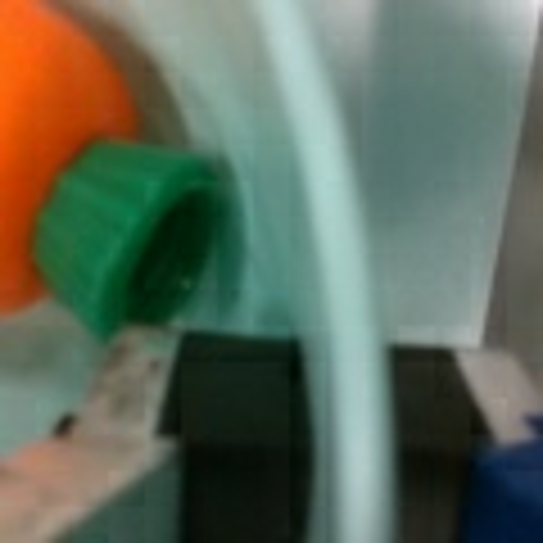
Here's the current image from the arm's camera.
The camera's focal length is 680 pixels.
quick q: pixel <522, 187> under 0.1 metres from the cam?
no
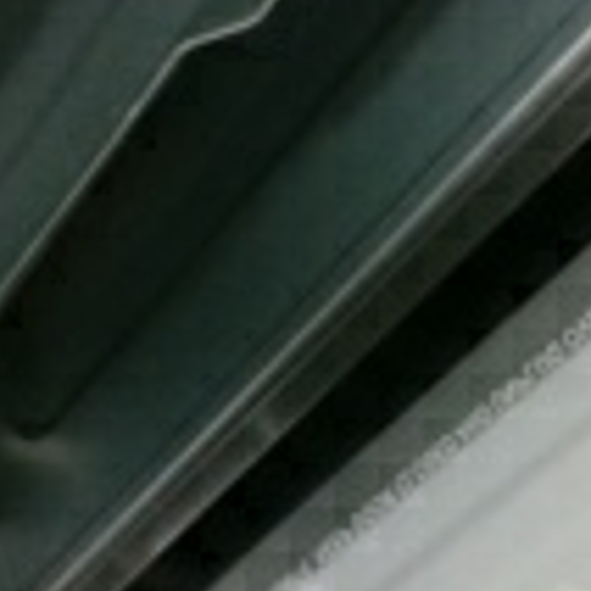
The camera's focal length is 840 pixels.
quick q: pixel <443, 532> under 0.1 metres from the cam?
no
